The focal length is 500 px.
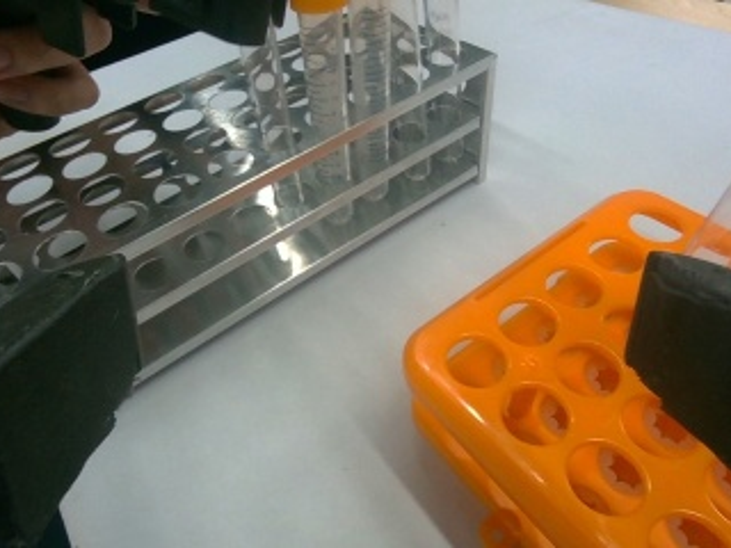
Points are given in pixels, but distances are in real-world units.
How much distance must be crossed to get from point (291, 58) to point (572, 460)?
0.717ft

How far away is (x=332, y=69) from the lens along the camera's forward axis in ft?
0.639

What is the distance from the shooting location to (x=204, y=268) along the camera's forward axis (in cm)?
20.1

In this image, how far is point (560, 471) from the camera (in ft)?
0.418

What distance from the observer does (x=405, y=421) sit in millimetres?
193

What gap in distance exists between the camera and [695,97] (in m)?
0.318

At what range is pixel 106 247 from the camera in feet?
0.556

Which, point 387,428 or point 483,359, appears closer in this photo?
point 483,359

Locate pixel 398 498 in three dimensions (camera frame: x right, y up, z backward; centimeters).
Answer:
(1.2, -7.9, -17.4)

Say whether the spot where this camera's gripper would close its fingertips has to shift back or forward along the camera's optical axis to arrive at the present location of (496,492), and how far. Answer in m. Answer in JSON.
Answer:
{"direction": "forward", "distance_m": 0.038}

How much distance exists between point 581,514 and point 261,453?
0.378 ft

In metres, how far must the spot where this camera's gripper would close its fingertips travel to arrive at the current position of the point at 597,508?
0.073

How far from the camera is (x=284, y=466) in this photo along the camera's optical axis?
18.5 centimetres

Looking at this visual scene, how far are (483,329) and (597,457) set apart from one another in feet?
0.155

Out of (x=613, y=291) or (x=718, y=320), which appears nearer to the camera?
(x=718, y=320)

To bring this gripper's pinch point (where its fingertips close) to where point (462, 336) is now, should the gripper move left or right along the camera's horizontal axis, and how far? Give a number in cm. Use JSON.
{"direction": "right", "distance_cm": 2.6}

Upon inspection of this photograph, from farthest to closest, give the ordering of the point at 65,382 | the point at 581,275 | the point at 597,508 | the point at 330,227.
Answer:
the point at 330,227 → the point at 581,275 → the point at 597,508 → the point at 65,382

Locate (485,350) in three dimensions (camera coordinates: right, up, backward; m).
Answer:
(0.038, -0.024, -0.157)

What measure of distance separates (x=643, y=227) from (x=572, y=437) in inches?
4.41

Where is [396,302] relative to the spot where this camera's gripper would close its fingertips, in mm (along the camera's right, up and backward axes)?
(10, -5, -119)

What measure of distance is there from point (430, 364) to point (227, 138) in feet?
0.420

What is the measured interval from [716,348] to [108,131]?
24.9 centimetres

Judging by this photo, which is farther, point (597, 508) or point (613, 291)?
point (613, 291)

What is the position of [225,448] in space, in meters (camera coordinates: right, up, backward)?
(-0.055, -0.069, -0.192)

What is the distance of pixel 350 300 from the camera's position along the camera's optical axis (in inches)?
9.25

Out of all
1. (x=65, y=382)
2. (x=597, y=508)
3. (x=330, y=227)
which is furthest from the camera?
(x=330, y=227)

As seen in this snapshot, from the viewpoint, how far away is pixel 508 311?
0.552 feet
